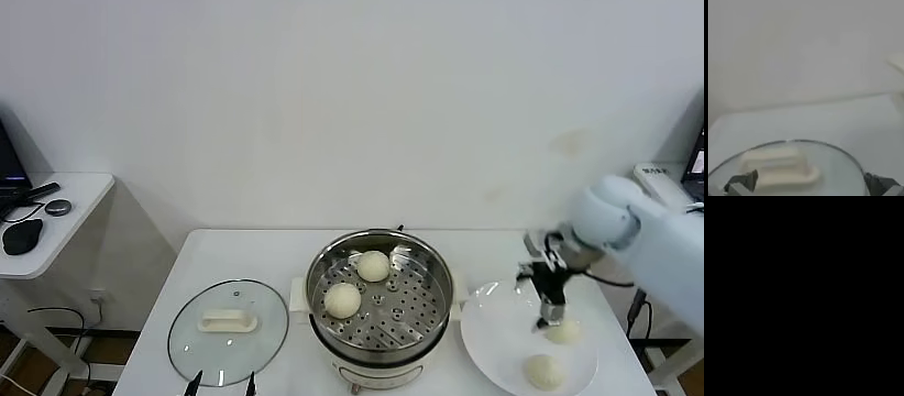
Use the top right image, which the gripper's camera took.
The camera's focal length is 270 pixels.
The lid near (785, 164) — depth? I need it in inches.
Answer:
Approx. 16.4 inches.
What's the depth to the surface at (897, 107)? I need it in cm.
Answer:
Approx. 35.5 centimetres.
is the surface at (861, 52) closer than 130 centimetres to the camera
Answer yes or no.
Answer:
Yes.
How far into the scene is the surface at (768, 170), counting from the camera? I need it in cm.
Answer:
Approx. 42.4 centimetres.
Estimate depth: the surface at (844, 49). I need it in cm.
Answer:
Approx. 67.3 centimetres.
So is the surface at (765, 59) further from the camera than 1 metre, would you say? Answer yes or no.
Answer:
No.
